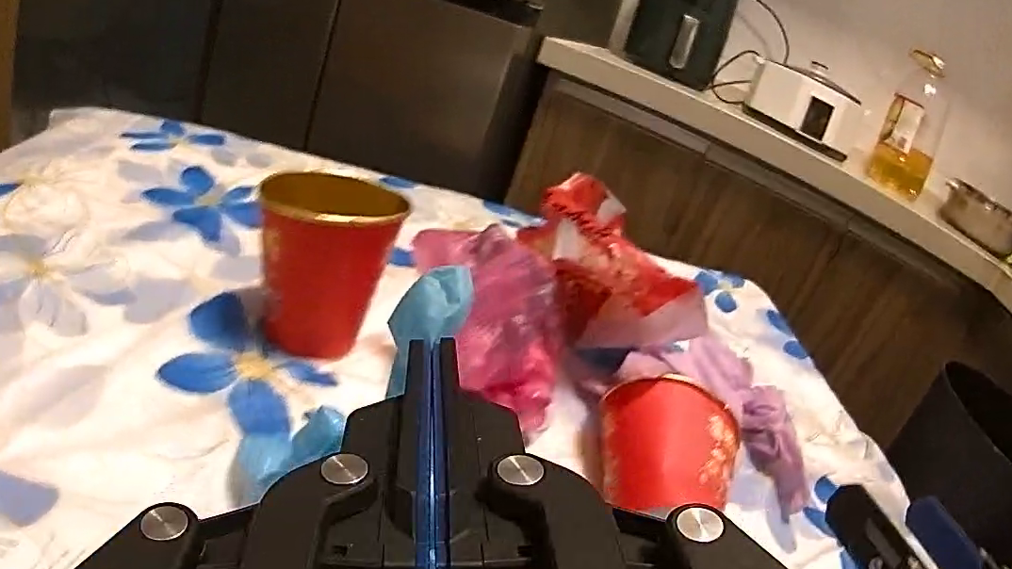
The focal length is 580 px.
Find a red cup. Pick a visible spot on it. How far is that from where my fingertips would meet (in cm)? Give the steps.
Where the fingertips would meet: pixel (432, 367), depth ≈ 13.1 cm
Red cup: pixel (327, 267), depth ≈ 26.0 cm
Forward = object depth − fingertip depth = 26.0 − 13.1 = 12.9 cm
Right of the fingertips ≈ -4.8 cm
Down from the fingertips ≈ -1.2 cm
Straight-line distance = √(forward² + right² + down²) = √(12.9² + (-4.8)² + (-1.2)²) = 13.8 cm
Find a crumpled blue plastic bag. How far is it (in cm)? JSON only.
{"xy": [433, 300], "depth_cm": 13.0}
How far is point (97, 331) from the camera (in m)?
0.241
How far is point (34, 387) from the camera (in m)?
0.195
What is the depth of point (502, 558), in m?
0.068
